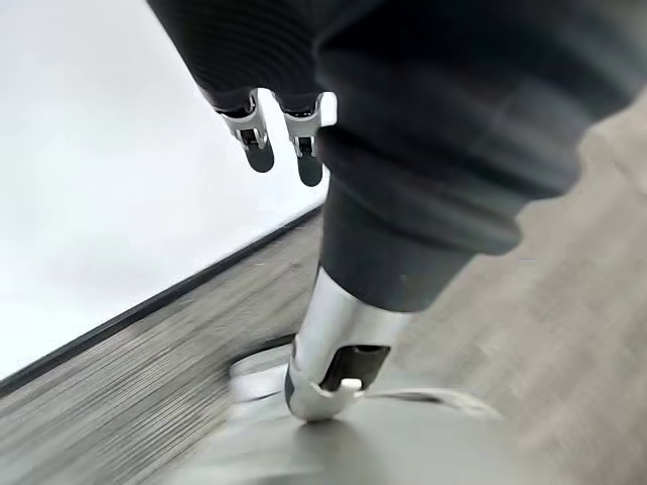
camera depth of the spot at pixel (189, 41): 76 millimeters
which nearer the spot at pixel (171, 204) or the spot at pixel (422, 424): the spot at pixel (422, 424)
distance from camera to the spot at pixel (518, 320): 719 millimeters
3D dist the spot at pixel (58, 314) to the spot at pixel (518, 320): 855 millimeters
